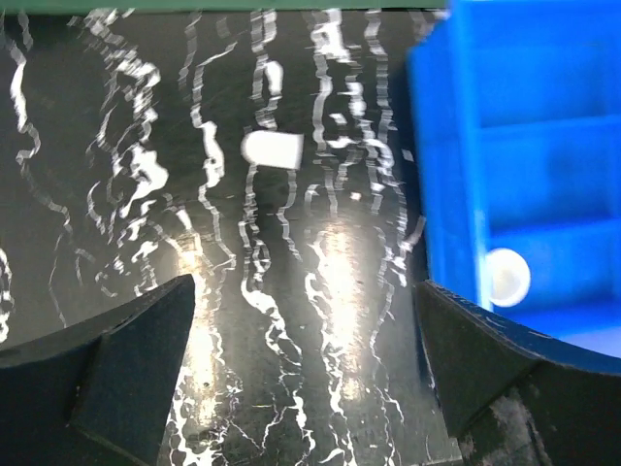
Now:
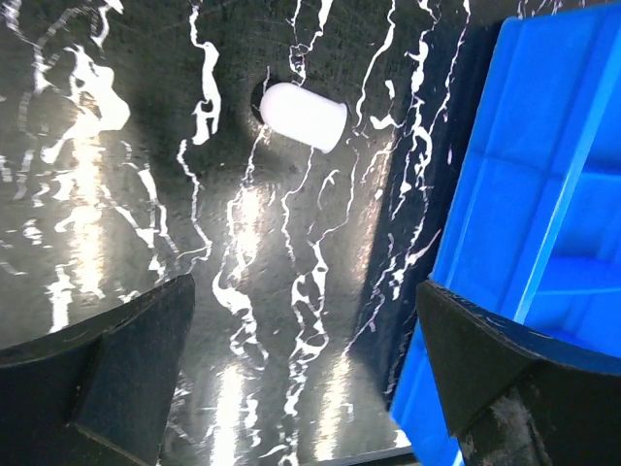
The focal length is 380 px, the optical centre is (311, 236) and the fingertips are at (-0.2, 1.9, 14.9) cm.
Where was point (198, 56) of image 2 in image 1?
[200, 133]
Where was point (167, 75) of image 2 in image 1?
[186, 147]
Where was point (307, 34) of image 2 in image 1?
[266, 101]
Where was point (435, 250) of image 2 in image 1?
[426, 235]
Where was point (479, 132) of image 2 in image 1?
[424, 130]
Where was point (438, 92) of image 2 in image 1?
[378, 112]
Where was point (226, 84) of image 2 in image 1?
[223, 144]
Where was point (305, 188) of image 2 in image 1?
[296, 203]
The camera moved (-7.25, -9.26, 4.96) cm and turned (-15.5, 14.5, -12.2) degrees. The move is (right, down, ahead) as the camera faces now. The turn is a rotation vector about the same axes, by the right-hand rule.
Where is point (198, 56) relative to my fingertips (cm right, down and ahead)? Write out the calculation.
Same point in image 1: (200, 133)
Lens distortion: small
Corrected for the turn = (200, 133) rotated by (15.5, -14.5, 12.2) degrees = (105, -51)
Disparity in y = -51 - 56 = -107 px
Pixels from centre = -51 - 236 = -287 px
Depth = (focal length * move down - pixels from centre * move ahead) / disparity = (380 * (-9.26) - (-287) * 4.96) / (-107) = (-3518.8 - (-1423.52)) / (-107) = -2095.28 / (-107) = 19.6 cm
Right of the camera = (x - centre x) * depth / focal length = (198 - 311) * 19.6 / 380 = -5.8 cm
Down from the camera = (y - centre y) * depth / focal length = (56 - 236) * 19.6 / 380 = -9.3 cm
Offset = (right, down, depth) - fingertips = (-5.8, -9.3, 19.6) - (-0.2, 1.9, 14.9) = (-5.6, -11.2, 4.7) cm
Between the fingers? no
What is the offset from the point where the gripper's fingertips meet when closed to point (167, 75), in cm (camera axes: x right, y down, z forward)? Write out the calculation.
Same point in image 1: (186, 147)
Lens distortion: small
Corrected for the turn = (186, 147) rotated by (15.5, -14.5, 12.2) degrees = (83, -37)
Disparity in y = -37 - 75 = -112 px
Pixels from centre = -37 - 236 = -273 px
Depth = (focal length * move down - pixels from centre * move ahead) / disparity = (380 * (-9.26) - (-273) * 4.96) / (-112) = (-3518.8 - (-1354.08)) / (-112) = -2164.72 / (-112) = 19.3 cm
Right of the camera: about -7.5 cm
Down from the camera: about -8.3 cm
Offset = (right, down, depth) - fingertips = (-7.5, -8.3, 19.3) - (-0.2, 1.9, 14.9) = (-7.3, -10.2, 4.4) cm
Between the fingers? no
